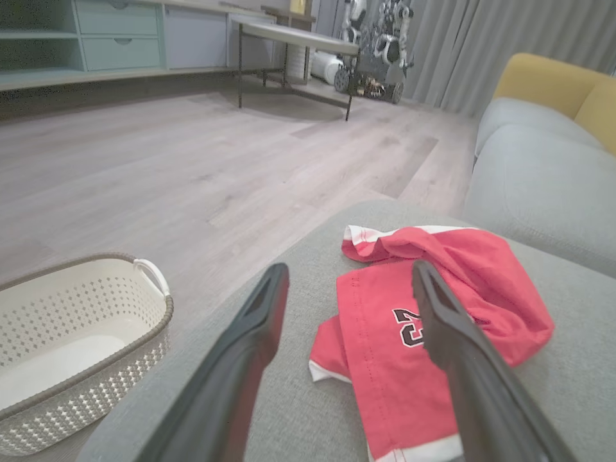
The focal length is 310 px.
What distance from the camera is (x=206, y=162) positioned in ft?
4.439

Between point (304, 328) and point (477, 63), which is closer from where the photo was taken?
point (304, 328)

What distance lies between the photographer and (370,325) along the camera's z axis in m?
0.216

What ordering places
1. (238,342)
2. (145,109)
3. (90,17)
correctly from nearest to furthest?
(238,342) → (90,17) → (145,109)

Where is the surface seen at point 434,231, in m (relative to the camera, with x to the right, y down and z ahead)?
(0.141, 0.001, 0.337)

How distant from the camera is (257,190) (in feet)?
3.992

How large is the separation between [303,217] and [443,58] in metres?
3.034

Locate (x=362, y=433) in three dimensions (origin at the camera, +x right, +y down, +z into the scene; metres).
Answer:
(0.034, 0.128, 0.188)

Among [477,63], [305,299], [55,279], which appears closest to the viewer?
[305,299]

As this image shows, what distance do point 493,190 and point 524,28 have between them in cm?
311.6

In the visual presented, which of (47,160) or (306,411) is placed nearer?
(306,411)

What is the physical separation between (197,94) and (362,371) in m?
2.333

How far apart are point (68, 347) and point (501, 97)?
2998 mm

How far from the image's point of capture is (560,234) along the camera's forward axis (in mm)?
517

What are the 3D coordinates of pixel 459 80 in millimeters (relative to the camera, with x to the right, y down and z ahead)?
(1582, -1583, 3149)

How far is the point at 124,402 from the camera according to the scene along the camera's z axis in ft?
0.740

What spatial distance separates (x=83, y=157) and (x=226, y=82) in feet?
5.278

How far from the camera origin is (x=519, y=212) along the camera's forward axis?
57.4cm

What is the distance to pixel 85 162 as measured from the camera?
4.005 ft

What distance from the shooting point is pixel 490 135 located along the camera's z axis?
1499 mm

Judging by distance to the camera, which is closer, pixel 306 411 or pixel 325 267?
pixel 306 411

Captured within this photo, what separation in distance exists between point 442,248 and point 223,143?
4.677ft

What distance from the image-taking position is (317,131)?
190.6 cm
